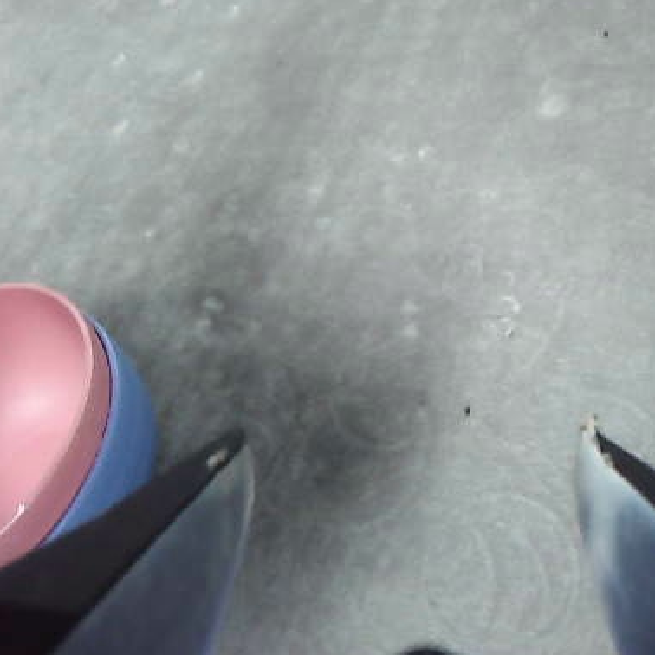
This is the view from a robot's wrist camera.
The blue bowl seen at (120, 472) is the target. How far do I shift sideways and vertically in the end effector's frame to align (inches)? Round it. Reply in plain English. The in-plane displacement from the gripper axis to the blue bowl seen at (120, 472) amounts to 5 in left and 5 in down.
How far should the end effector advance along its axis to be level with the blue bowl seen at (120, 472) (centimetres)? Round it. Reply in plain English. Depth-wise, along the approach, the blue bowl seen at (120, 472) lies in front of the fingers by 17 cm.
